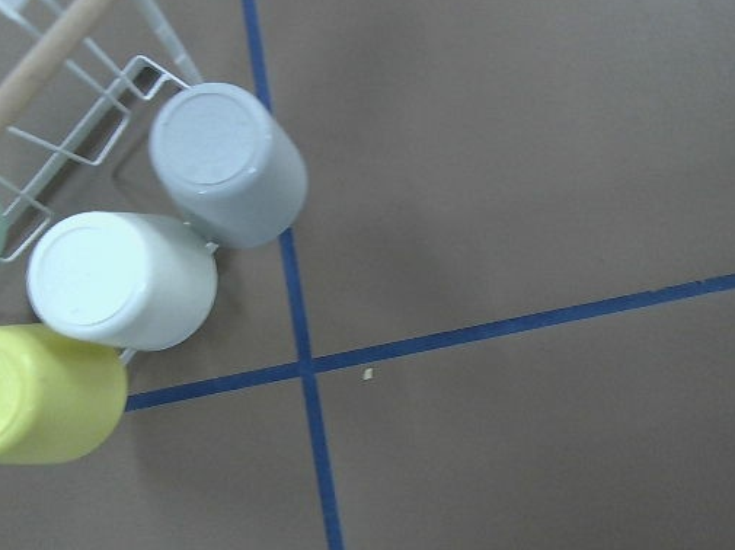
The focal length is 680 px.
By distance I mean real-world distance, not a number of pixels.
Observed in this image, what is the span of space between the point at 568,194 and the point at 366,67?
0.549 feet

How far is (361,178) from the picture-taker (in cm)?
46.6

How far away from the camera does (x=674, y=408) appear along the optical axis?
435mm

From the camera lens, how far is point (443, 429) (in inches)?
17.23

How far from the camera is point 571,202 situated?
18.08 inches

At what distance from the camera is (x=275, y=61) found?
481 millimetres

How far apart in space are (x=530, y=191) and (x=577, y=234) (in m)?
0.043

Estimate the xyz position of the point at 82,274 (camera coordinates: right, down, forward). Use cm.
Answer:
(-13.2, 0.0, 31.4)

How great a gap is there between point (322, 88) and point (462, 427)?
252mm

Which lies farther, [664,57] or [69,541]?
[664,57]

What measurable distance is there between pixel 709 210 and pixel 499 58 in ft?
0.581

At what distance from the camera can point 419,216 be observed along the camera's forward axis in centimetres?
46.1

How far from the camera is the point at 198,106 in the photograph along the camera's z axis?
32.7 centimetres

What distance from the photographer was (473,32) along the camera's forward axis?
1.579ft

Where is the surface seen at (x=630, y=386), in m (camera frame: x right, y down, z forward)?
(0.170, 0.072, 0.439)

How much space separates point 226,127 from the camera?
326 mm

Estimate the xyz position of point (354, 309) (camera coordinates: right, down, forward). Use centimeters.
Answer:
(-0.9, 2.3, 45.2)

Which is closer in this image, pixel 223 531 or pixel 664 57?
pixel 223 531

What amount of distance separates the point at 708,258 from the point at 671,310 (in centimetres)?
4.4

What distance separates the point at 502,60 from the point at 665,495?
309 mm

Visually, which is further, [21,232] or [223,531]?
[21,232]
